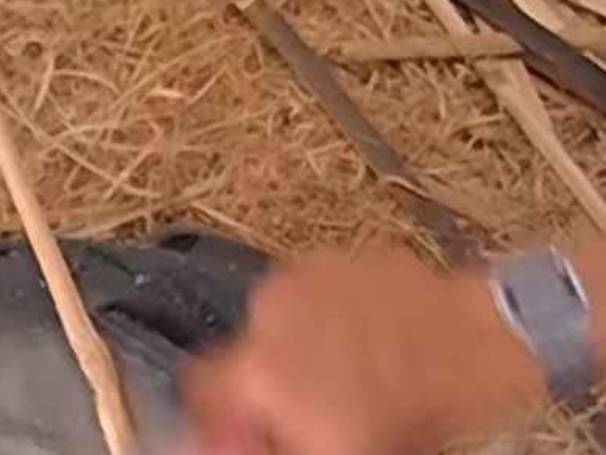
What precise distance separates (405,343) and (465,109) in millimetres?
640

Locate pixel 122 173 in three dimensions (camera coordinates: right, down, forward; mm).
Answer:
(-174, -52, 967)

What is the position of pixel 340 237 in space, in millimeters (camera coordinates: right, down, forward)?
(35, 9, 957)

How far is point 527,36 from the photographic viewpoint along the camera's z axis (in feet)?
3.296

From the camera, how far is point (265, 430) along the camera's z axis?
1.248 ft

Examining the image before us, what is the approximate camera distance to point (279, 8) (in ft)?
3.318

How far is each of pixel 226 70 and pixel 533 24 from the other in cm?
31.3

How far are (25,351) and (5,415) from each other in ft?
0.084

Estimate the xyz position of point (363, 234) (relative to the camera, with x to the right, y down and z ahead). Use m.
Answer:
(0.057, 0.006, 0.948)

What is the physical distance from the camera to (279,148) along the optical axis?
0.952m

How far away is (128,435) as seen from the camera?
390mm

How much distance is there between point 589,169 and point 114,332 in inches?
26.55

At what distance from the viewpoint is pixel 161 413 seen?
16.07 inches

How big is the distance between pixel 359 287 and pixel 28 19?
2.245ft

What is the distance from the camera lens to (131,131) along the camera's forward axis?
952mm

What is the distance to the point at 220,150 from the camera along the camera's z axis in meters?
0.969

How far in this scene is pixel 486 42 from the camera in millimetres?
1011
